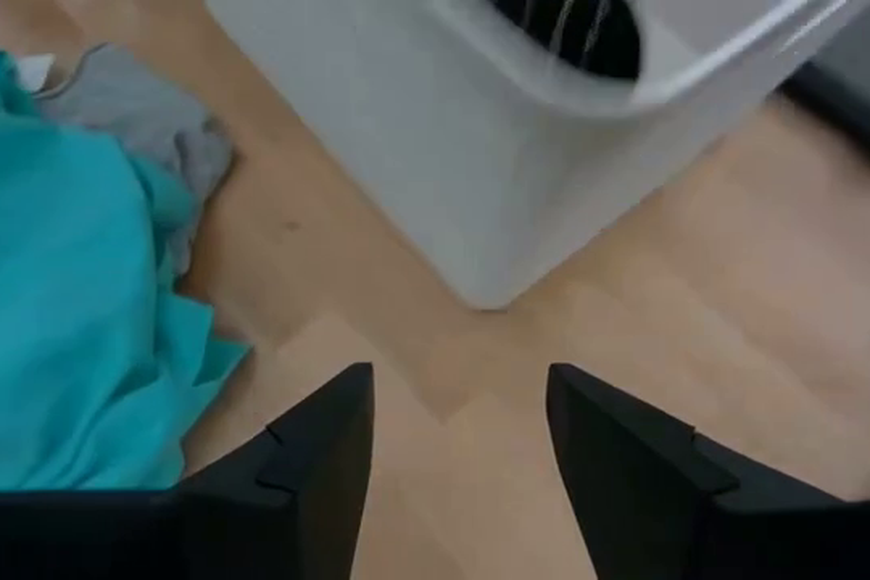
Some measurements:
How far do the fingertips need to slide left or right to match up with the turquoise garment at (62, 364) in inches? Format: JSON Count left as positive.
=> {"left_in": 7.1}
How far does the camera sit from the turquoise garment at (62, 364) in inches? Format: JSON
=> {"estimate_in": 9.9}
